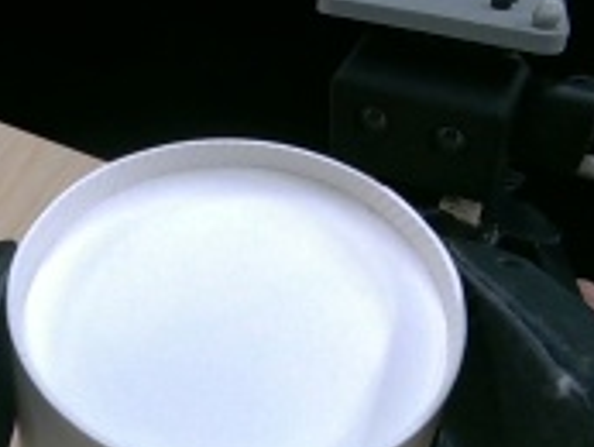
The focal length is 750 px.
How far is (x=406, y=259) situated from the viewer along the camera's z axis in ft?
0.30

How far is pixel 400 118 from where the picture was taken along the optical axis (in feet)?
0.60

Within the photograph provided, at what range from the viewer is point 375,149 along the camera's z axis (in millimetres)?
192

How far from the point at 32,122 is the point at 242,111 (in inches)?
11.67

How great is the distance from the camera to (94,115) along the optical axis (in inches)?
38.06

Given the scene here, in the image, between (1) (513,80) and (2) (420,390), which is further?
(1) (513,80)

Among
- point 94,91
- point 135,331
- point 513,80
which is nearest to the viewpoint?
point 135,331

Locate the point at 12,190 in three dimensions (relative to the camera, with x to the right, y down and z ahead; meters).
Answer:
(-0.175, -0.021, 0.439)

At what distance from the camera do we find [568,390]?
2.97 inches

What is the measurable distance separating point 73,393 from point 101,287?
14mm

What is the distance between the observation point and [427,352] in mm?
84

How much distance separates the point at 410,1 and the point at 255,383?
11.9 cm

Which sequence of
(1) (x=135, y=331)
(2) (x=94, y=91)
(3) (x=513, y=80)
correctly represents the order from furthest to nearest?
(2) (x=94, y=91) → (3) (x=513, y=80) → (1) (x=135, y=331)

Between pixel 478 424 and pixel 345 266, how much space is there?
0.077 feet

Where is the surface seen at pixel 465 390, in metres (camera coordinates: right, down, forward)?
(0.020, 0.020, 0.094)

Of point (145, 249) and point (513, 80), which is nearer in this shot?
point (145, 249)

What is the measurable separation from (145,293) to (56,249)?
0.040 feet

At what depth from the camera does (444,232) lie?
197mm

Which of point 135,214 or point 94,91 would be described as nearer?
point 135,214

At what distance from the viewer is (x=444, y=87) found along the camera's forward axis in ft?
0.58

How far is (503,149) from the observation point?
181 millimetres

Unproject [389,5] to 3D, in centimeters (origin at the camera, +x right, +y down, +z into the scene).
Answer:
(2.0, -4.8, 17.2)

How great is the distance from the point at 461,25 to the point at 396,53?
0.069 feet
